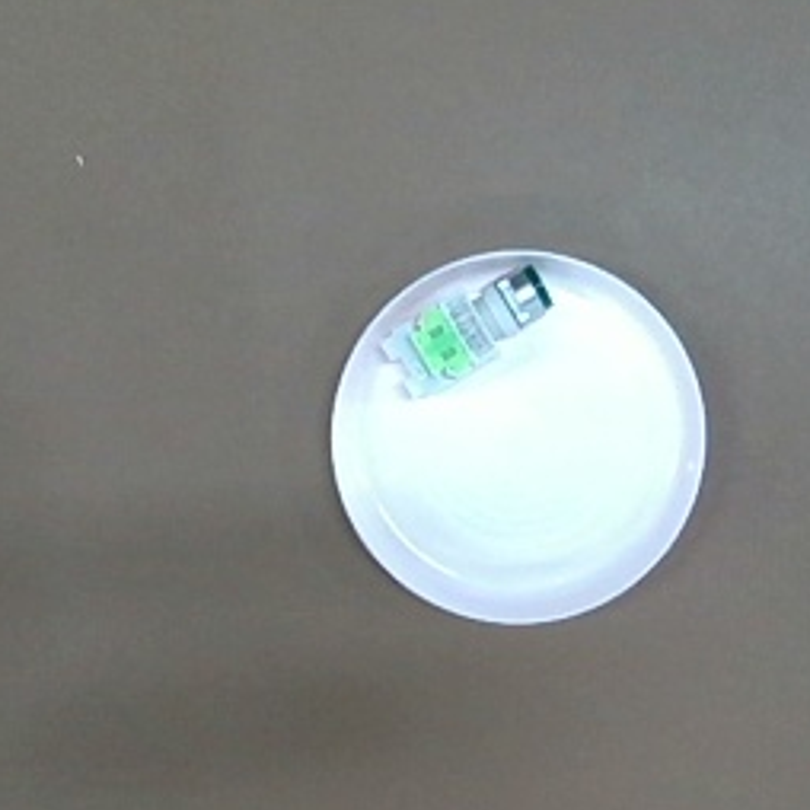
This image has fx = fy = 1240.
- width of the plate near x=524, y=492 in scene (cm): 18
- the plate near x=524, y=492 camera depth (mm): 628
